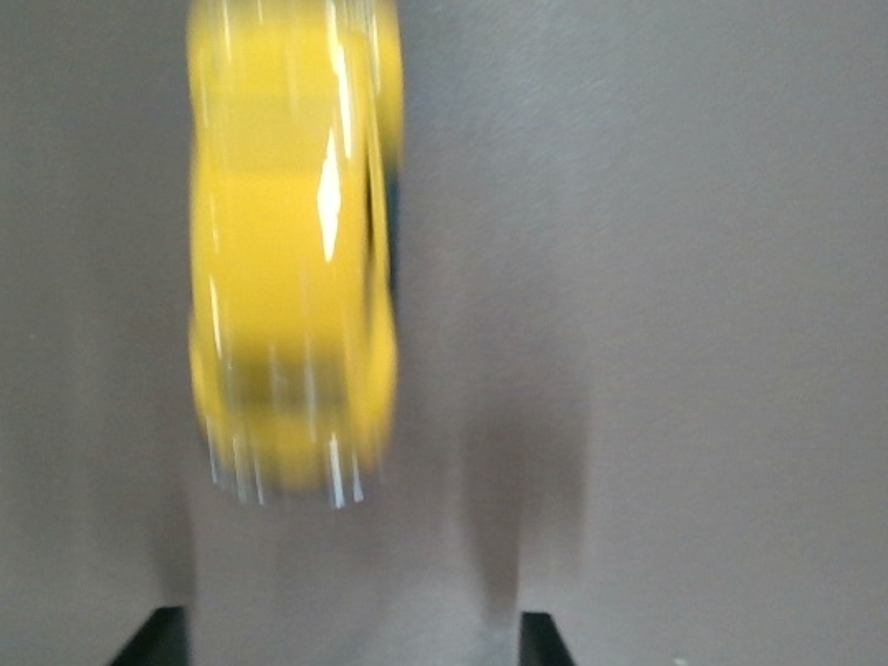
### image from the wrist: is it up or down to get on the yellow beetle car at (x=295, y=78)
up

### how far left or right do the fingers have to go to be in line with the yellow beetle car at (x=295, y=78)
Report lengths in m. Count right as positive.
-0.008

